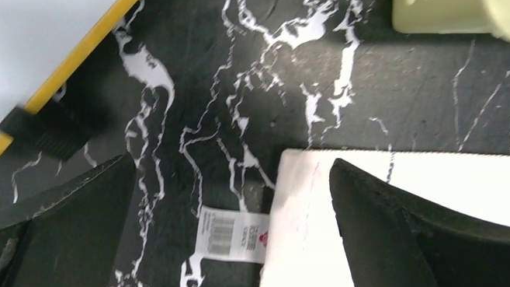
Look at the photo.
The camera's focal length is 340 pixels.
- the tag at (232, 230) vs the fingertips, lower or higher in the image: lower
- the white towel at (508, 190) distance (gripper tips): 0.16 m
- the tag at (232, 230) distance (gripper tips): 0.05 m
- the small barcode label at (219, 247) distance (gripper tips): 0.06 m
